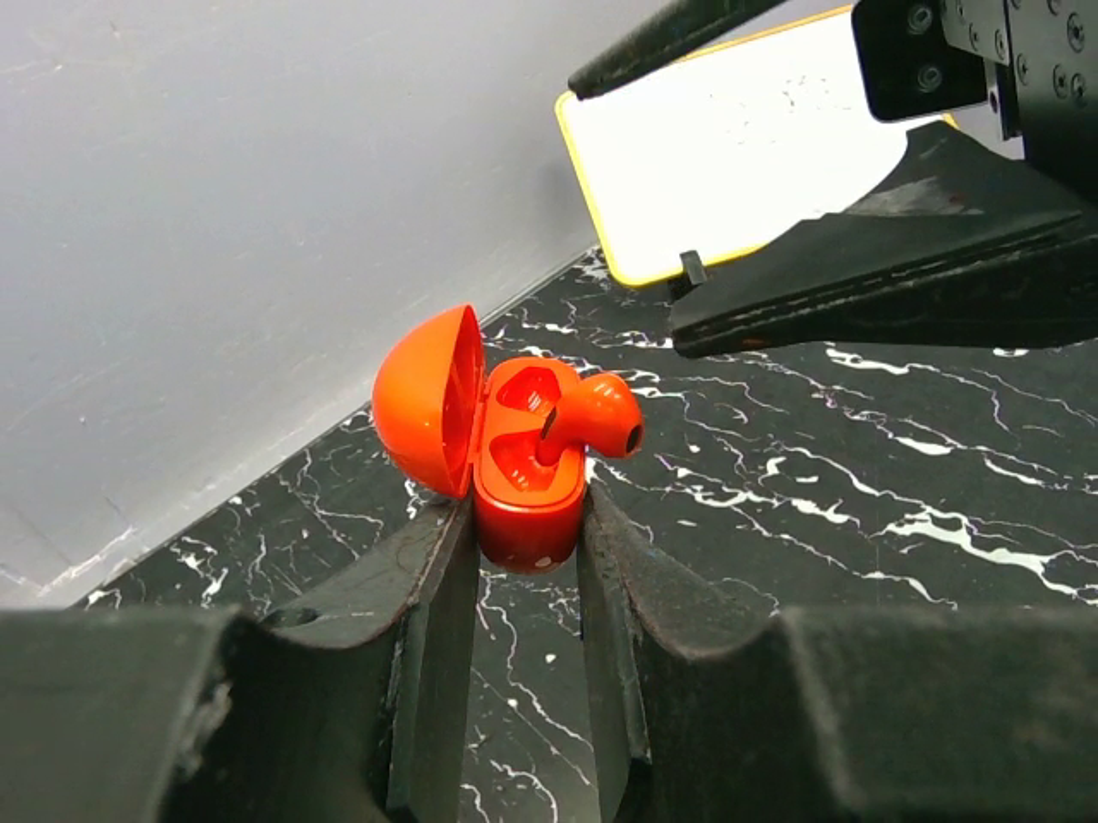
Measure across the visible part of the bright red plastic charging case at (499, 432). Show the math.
Actual size: about 4.7 cm
Edges: (405, 336), (581, 515)
Size in the image = sqrt((581 - 405)^2 + (515 - 336)^2) = 251 px
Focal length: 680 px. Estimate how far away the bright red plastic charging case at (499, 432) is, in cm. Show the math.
Distance from the camera = focal length * actual size / size in the image = 680 * 4.7 / 251 = 12.7 cm
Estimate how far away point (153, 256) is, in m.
0.449
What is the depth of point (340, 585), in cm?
8.8
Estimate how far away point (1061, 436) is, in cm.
33.8
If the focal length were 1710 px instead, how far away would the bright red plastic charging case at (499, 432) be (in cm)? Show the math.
Distance from the camera = focal length * actual size / size in the image = 1710 * 4.7 / 251 = 32.0 cm
